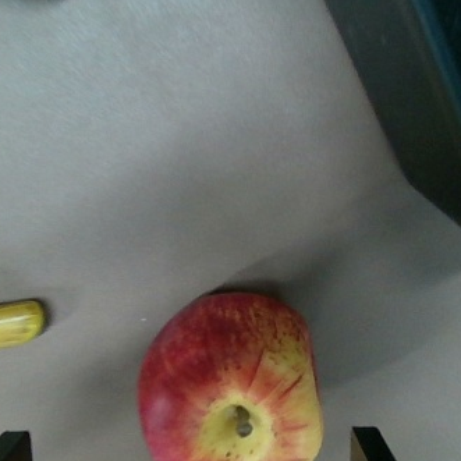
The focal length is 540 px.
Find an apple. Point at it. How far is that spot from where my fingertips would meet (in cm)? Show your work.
Where the fingertips would meet: pixel (194, 441), depth ≈ 16.4 cm
Apple: pixel (229, 399), depth ≈ 18.0 cm
Forward = object depth - fingertip depth = 18.0 - 16.4 = 1.6 cm
Right of the fingertips ≈ 1.0 cm
Down from the fingertips ≈ -0.8 cm
Straight-line distance = √(forward² + right² + down²) = √(1.6² + 1.0² + (-0.8)²) = 2.0 cm
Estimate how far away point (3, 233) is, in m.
0.221
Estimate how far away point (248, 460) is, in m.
0.183
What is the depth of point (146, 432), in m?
0.183
